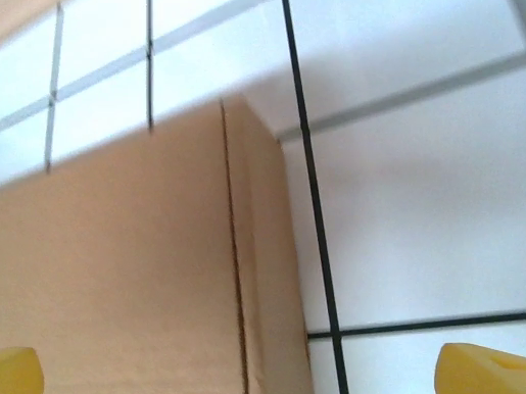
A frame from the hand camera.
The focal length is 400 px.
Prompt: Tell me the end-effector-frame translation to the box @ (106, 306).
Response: 5.4 centimetres to the left; 3.8 centimetres down; 7.0 centimetres forward

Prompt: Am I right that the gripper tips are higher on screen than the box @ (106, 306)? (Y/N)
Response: N

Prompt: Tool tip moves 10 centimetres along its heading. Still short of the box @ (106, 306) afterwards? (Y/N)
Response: N

